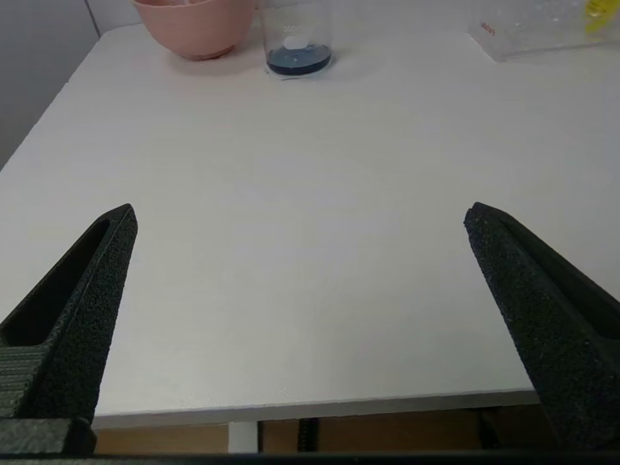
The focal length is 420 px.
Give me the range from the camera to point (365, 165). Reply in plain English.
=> In this image, the depth of point (365, 165) is roughly 0.334 m.
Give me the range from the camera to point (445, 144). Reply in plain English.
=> In this image, the depth of point (445, 144) is roughly 0.347 m.
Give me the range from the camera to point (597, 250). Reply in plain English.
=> In this image, the depth of point (597, 250) is roughly 0.263 m.
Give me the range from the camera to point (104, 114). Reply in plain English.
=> In this image, the depth of point (104, 114) is roughly 0.417 m.
